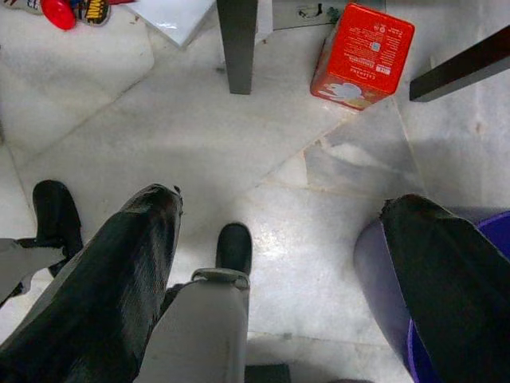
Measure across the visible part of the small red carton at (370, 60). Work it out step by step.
Real size ≈ 13.3 cm
Edge pixels: (323, 45), (401, 71)
Apparent size = sqrt((401 - 323)^2 + (71 - 45)^2) = 82 px
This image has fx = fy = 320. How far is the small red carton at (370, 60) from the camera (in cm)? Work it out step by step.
Distance = focal length * real size / apparent size = 320 * 13.3 / 82 = 51.9 cm
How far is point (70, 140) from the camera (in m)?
0.620
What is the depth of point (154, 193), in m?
0.089
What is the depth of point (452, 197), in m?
0.664
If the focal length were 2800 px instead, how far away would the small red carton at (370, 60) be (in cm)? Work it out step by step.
Distance = focal length * real size / apparent size = 2800 * 13.3 / 82 = 454.1 cm
